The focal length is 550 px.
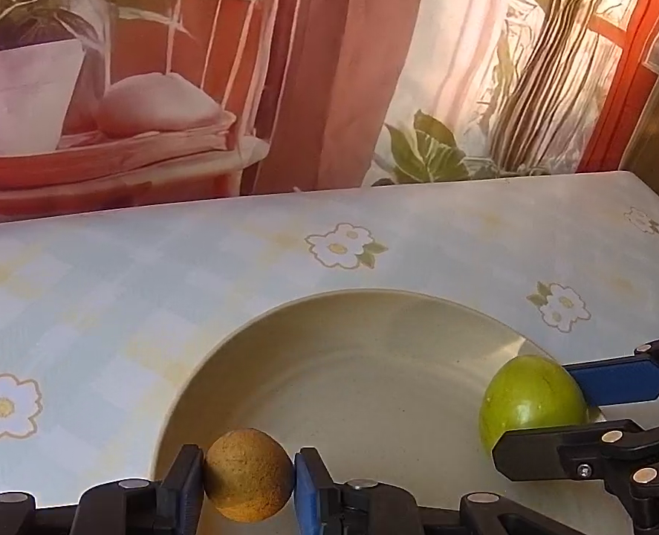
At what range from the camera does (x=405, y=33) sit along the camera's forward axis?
39.6 centimetres

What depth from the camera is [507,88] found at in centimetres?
47.6

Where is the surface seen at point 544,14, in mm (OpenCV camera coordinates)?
(195, -223, 427)

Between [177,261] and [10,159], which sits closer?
[177,261]

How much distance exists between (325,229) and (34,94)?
19.7 centimetres

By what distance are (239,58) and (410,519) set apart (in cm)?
32.7

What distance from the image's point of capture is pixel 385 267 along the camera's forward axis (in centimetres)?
28.5

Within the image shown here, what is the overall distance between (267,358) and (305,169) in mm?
270

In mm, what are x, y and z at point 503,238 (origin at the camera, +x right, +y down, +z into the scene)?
(109, -19, 336)

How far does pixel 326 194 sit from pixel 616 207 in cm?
25.8

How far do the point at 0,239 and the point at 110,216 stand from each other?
59 mm

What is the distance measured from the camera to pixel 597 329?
0.959 feet

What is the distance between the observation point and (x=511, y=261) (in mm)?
318

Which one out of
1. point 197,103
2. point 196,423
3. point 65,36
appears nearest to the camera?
point 196,423

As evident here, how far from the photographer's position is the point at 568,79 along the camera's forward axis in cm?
49.0

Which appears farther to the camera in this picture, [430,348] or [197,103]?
[197,103]

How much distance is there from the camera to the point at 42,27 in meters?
0.270

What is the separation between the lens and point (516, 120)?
51.2 cm

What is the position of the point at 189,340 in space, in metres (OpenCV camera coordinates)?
(-0.057, 0.030, 0.220)

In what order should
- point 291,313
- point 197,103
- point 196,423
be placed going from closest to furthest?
point 196,423 < point 291,313 < point 197,103

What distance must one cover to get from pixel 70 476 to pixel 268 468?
0.267 feet

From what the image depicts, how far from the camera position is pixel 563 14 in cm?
43.3

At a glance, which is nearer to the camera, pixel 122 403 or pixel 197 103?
pixel 122 403
